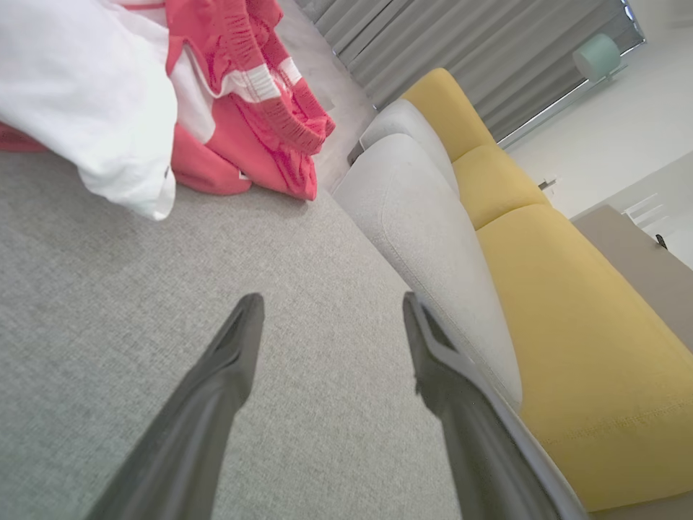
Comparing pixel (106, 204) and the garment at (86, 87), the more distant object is pixel (106, 204).
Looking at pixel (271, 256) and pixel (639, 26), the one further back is pixel (639, 26).
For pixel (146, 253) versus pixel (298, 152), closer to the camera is pixel (146, 253).
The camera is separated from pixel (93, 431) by 0.119 metres.
